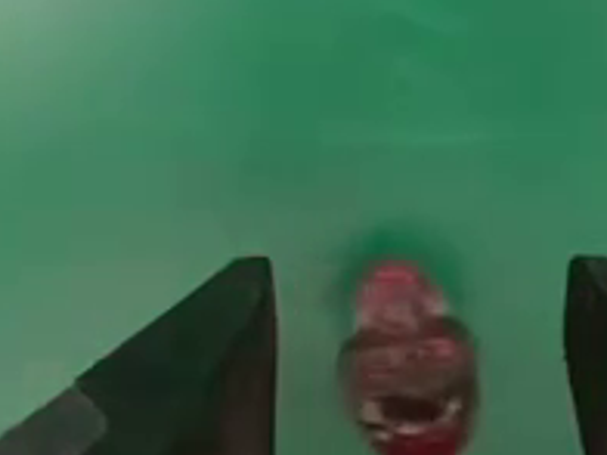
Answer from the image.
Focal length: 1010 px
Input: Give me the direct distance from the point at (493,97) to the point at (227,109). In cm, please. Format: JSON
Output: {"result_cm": 3.1}
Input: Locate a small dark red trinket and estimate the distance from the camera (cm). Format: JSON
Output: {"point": [410, 363], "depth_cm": 11.5}
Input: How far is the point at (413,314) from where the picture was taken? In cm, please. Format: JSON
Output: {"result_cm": 11.7}
